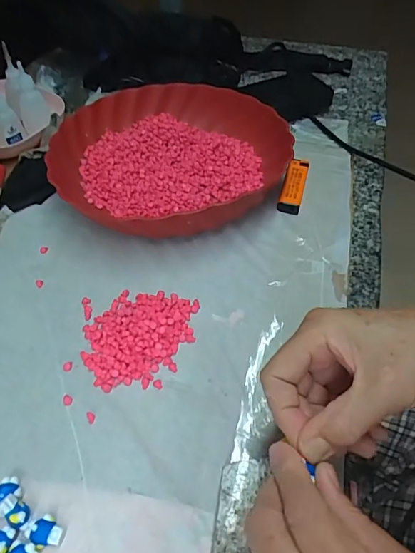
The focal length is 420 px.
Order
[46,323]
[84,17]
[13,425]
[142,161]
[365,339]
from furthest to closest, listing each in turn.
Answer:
[84,17] > [142,161] > [46,323] > [13,425] > [365,339]

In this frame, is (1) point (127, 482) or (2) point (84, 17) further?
(2) point (84, 17)

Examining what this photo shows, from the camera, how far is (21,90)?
1.622 ft

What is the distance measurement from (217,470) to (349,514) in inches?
4.07

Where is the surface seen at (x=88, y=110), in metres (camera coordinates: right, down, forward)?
(-0.142, -0.198, 0.496)

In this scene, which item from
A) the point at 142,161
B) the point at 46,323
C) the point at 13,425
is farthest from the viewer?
the point at 142,161

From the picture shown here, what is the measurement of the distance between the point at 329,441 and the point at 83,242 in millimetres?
293

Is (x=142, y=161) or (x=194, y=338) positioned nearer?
(x=194, y=338)

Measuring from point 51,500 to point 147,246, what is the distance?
22.0 cm

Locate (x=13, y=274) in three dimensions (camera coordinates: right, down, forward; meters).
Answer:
(-0.180, -0.002, 0.386)

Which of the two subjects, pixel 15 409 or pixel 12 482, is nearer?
pixel 12 482

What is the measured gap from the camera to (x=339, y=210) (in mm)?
432

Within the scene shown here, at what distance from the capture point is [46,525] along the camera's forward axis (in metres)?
0.25

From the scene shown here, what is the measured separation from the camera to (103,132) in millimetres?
502

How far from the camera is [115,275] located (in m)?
0.38

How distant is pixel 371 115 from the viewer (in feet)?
1.88

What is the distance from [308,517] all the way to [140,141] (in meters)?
0.42

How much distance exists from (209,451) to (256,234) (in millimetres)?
208

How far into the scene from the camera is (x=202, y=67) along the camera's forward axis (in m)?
0.59

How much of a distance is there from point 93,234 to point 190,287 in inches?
4.75

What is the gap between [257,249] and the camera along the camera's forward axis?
0.39 meters

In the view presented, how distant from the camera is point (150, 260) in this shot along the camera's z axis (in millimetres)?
384

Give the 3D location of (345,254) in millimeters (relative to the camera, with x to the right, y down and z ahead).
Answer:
(129, -21, 388)
